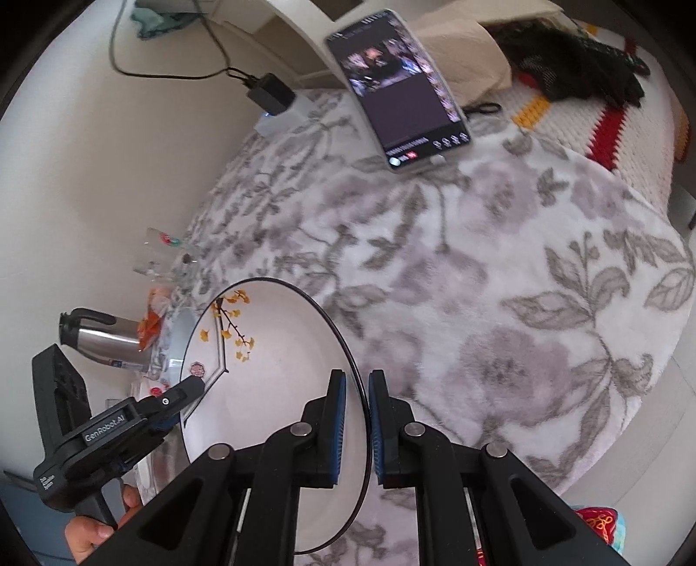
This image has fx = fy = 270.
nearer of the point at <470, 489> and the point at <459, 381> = The point at <470, 489>.
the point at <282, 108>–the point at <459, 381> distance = 16.8 in.
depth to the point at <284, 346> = 6.2 in.
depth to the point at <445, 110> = 6.2 in.
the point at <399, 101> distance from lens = 6.5 in.
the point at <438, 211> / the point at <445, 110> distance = 3.4 in.
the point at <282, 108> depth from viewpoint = 12.6 in.
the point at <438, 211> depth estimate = 7.1 in.
